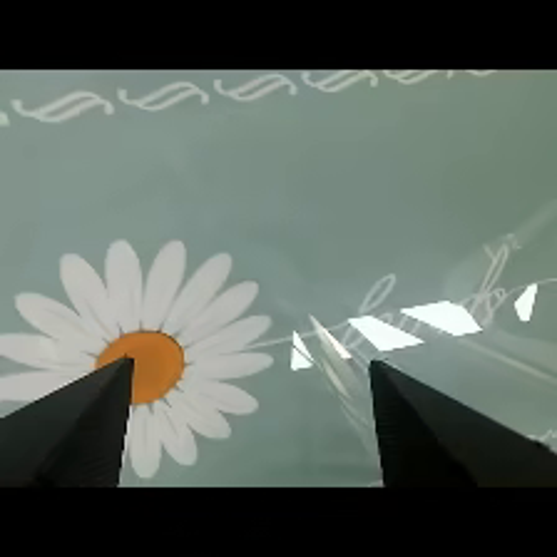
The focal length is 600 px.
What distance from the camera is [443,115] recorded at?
256 millimetres

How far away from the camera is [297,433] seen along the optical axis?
303mm

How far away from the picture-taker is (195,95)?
0.218m

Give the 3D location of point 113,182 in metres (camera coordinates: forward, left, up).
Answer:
(0.221, 0.054, 0.039)

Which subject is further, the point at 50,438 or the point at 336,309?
the point at 336,309

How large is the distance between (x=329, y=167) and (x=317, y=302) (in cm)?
6.2

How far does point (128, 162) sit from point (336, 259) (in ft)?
0.334

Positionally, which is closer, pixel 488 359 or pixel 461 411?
pixel 461 411

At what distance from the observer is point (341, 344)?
28.9 centimetres

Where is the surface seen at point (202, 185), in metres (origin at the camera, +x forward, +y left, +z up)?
(0.233, 0.022, 0.040)

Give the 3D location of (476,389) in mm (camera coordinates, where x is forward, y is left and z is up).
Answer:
(336, -122, -57)

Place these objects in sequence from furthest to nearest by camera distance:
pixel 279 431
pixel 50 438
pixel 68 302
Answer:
pixel 279 431, pixel 68 302, pixel 50 438

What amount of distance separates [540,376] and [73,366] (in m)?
0.265

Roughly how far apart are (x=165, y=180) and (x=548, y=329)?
0.772ft

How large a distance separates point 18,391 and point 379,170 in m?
0.176

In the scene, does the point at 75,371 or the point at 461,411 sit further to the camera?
the point at 75,371

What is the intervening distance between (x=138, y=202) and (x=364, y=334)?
0.129 meters

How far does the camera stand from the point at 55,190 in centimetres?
21.5

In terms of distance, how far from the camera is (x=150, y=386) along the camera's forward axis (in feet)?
0.857

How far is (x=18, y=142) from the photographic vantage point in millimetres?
205

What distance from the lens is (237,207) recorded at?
24.2 centimetres

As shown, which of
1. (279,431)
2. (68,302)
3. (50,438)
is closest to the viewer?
(50,438)

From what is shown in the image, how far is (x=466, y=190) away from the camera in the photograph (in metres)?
0.277
